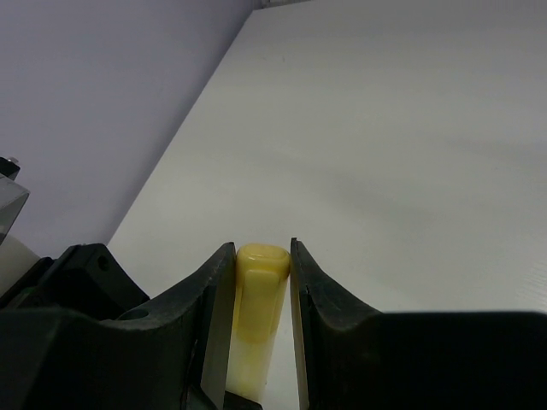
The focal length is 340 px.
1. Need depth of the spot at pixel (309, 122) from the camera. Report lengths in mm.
around 470 mm
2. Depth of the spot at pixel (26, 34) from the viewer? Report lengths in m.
around 0.493 m
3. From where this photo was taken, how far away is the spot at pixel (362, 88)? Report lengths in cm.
around 44.3 cm
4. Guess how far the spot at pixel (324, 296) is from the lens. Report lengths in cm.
around 8.8 cm
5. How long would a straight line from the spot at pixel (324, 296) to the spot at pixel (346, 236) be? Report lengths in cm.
around 28.4 cm
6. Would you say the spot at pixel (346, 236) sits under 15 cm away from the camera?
no
